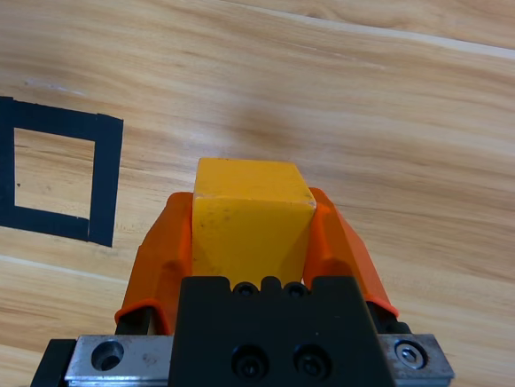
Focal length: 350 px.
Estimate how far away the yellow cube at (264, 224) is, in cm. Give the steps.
True size ≈ 4.2 cm
Edges: (193, 221), (309, 227)
Size in the image = √((309 - 193)² + (227 - 221)²) = 116 px
Distance from the camera = focal length × true size / size in the image = 350 × 4.2 / 116 = 12.7 cm
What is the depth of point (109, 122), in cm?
24.8
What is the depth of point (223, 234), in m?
0.126
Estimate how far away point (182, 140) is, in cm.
24.8
